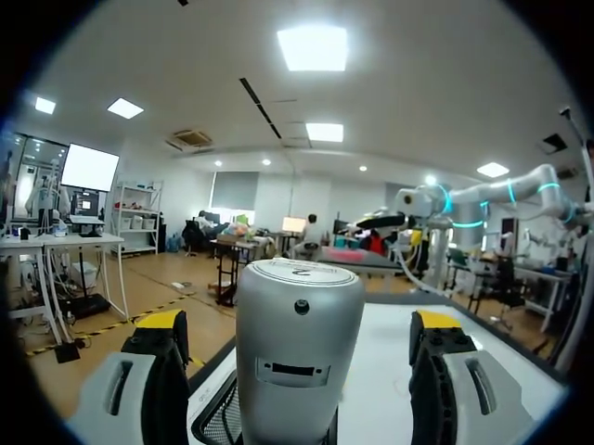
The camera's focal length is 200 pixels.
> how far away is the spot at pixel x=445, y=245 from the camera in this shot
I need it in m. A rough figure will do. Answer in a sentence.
Looking through the camera, the spot at pixel x=445, y=245 is about 1.8 m away.
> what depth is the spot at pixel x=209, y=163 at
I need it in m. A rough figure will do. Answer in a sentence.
The spot at pixel x=209, y=163 appears at a camera distance of 4.6 m.
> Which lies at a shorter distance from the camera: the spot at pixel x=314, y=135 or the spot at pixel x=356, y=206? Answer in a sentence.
From the camera's viewpoint, the closer of the spot at pixel x=314, y=135 and the spot at pixel x=356, y=206 is the spot at pixel x=314, y=135.
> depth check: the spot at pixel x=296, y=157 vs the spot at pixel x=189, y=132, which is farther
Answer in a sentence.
Of the spot at pixel x=296, y=157 and the spot at pixel x=189, y=132, the one farther from the camera is the spot at pixel x=296, y=157.
